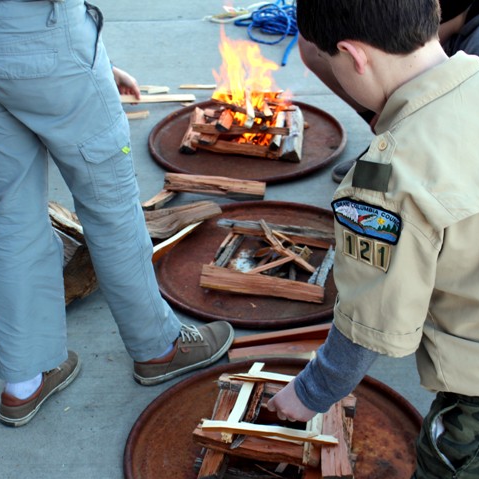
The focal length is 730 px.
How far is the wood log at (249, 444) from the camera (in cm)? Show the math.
Endpoints: (192, 436), (302, 456)
Physical size ≈ 36.7 cm
Apparent size = √((302 - 192)² + (456 - 436)²) = 112 px
Depth = focal length · physical size / apparent size = 730 · 36.7 / 112 = 239.2 cm
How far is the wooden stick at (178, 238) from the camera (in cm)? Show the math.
Endpoints: (152, 261), (201, 221)
Physical size ≈ 31.2 cm
Apparent size = √((201 - 152)² + (261 - 221)²) = 63 px
Depth = focal length · physical size / apparent size = 730 · 31.2 / 63 = 361.5 cm
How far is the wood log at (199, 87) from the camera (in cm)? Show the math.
Endpoints: (178, 86), (216, 87)
Physical size ≈ 27.4 cm
Apparent size = √((216 - 178)² + (87 - 86)²) = 38 px
Depth = focal length · physical size / apparent size = 730 · 27.4 / 38 = 526.4 cm
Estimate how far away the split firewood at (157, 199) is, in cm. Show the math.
Endpoints: (146, 210), (173, 191)
Physical size ≈ 18.3 cm
Apparent size = √((173 - 146)² + (210 - 191)²) = 33 px
Depth = focal length · physical size / apparent size = 730 · 18.3 / 33 = 404.8 cm
